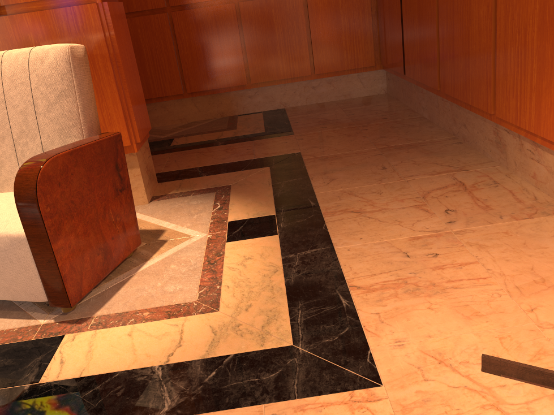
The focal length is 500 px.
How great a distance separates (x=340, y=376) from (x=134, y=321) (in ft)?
2.63

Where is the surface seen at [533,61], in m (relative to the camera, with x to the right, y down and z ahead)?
(1.12, -0.63, 2.15)

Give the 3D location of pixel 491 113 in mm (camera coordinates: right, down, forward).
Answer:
(1142, -499, 2643)

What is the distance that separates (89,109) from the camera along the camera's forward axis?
83.4 inches

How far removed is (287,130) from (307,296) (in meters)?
2.49

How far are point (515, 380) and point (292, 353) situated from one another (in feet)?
2.03

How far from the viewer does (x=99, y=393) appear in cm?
151

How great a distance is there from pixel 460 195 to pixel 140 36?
3416mm

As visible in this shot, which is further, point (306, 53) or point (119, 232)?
point (306, 53)

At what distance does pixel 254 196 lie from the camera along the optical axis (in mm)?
2824

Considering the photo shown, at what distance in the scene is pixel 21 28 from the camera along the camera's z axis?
2514 mm

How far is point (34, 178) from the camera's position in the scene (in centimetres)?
174

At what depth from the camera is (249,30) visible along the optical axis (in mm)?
4634

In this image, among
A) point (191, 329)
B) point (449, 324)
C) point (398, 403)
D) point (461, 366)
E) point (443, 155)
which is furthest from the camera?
point (443, 155)

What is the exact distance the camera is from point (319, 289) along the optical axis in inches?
73.1

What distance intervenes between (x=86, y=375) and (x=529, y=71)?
2.15 m

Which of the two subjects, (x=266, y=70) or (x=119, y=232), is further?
(x=266, y=70)

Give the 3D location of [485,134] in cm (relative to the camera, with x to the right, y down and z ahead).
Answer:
(121, -42, 288)

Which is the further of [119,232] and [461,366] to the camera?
[119,232]

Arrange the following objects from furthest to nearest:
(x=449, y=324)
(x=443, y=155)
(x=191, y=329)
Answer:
1. (x=443, y=155)
2. (x=191, y=329)
3. (x=449, y=324)

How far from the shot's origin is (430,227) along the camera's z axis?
219 centimetres

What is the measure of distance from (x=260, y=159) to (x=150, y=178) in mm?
790

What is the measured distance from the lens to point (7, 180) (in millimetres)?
2254
